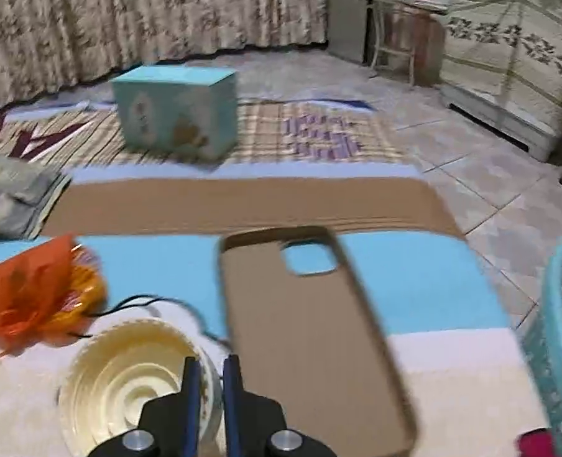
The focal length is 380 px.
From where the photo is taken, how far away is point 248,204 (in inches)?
10.82

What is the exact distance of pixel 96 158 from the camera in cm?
32.6

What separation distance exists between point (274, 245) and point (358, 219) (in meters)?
0.067

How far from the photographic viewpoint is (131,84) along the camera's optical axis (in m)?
0.309

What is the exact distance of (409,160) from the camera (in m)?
0.347

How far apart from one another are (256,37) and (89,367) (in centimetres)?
287.2

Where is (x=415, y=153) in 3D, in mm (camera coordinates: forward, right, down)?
(1485, 556, -310)

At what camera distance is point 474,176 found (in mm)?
1389

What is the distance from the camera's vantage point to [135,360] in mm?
123

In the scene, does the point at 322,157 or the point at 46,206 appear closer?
the point at 46,206

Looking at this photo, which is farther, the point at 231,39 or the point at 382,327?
the point at 231,39

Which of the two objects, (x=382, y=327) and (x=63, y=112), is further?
(x=63, y=112)

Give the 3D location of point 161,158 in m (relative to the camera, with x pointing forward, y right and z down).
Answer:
(0.326, -0.104, -0.064)

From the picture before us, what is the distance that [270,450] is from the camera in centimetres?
7.0

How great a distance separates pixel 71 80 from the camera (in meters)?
1.982

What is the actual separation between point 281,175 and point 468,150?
1.566 meters

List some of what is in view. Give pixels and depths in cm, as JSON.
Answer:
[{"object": "brown phone case", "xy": [301, 330], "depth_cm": 18.7}, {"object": "round cream plastic lid", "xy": [132, 392], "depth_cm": 11.9}]

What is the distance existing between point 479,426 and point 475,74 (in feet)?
6.894
